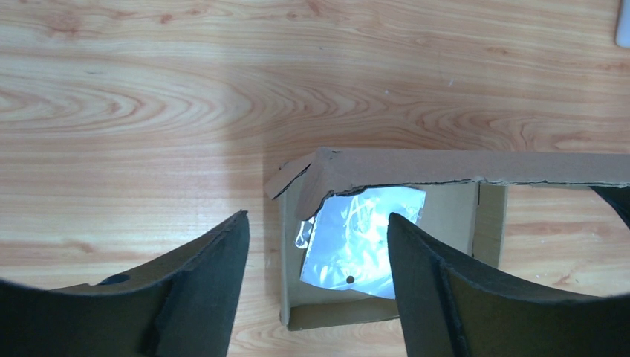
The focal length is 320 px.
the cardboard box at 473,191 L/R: Right.
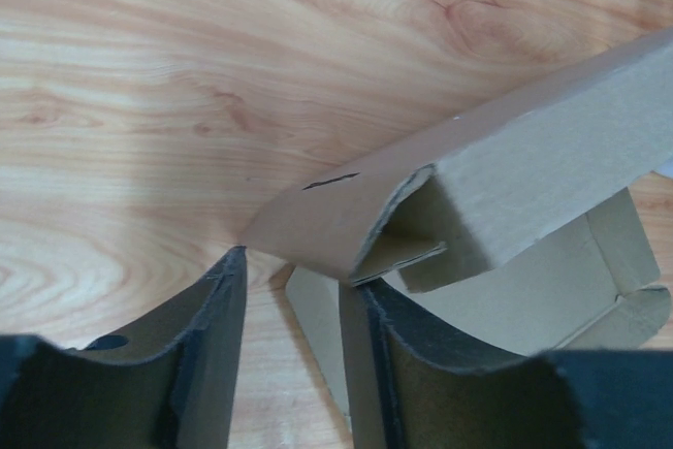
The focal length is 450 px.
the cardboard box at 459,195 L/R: Right.
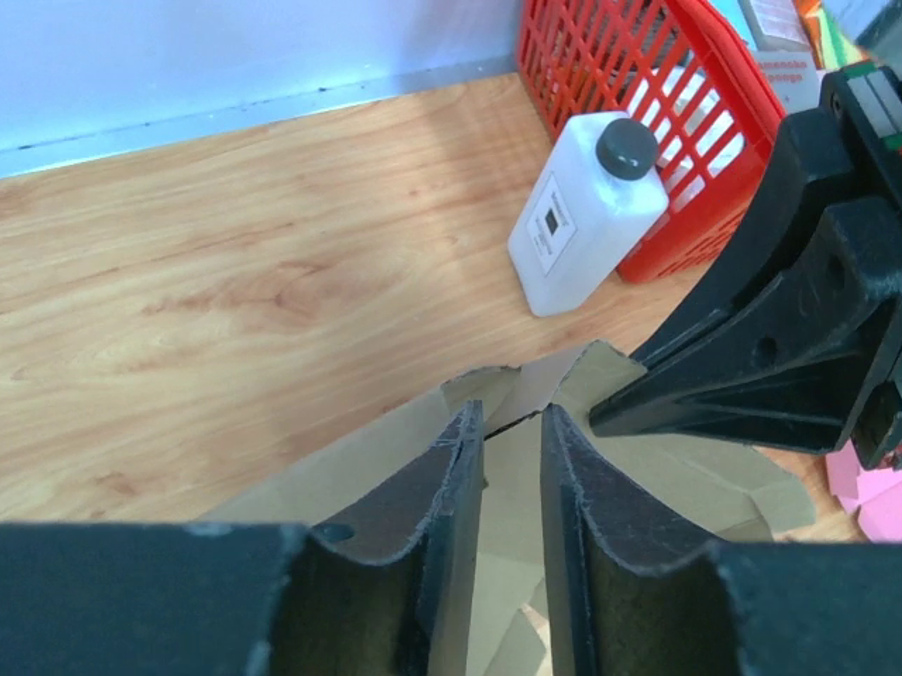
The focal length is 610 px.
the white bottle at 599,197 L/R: Right.
